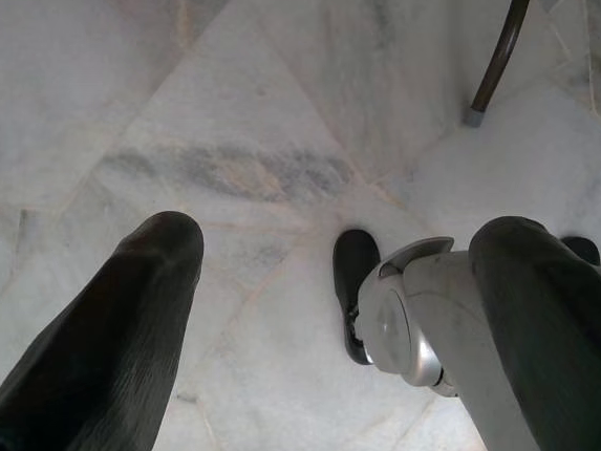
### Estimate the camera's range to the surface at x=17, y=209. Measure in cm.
approx. 64.7 centimetres

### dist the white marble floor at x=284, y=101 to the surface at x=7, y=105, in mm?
approx. 420 millimetres

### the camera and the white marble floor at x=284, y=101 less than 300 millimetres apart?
no

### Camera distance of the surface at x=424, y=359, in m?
approx. 0.252 metres

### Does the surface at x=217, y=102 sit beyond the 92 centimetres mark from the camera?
no

